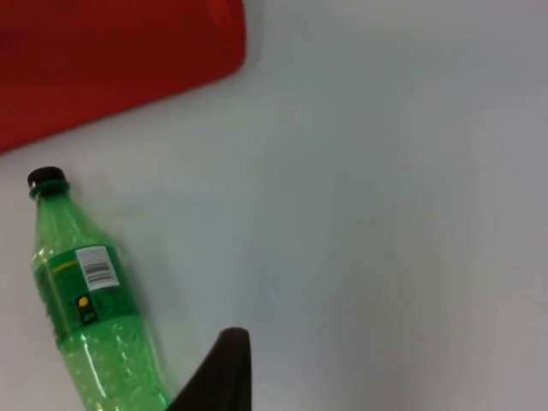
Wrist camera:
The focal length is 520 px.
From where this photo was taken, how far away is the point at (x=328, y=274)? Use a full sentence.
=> The estimated depth of the point at (x=328, y=274) from the camera is 16.9 inches.
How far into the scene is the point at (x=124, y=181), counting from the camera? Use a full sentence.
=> The distance between the camera and the point at (x=124, y=181) comes out to 18.3 inches.
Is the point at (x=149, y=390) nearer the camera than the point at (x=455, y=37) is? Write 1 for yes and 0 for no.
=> 1
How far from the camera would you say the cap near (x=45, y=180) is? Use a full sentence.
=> The camera is separated from the cap near (x=45, y=180) by 16.6 inches.
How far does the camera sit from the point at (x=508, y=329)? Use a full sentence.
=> Looking through the camera, the point at (x=508, y=329) is about 16.0 inches away.
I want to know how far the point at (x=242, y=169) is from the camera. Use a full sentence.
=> The point at (x=242, y=169) has a depth from the camera of 18.3 inches.
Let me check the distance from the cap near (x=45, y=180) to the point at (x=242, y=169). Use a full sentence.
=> Going straight from the cap near (x=45, y=180) to the point at (x=242, y=169) covers 6.3 inches.
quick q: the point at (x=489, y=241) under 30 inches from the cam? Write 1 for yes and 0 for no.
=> 1
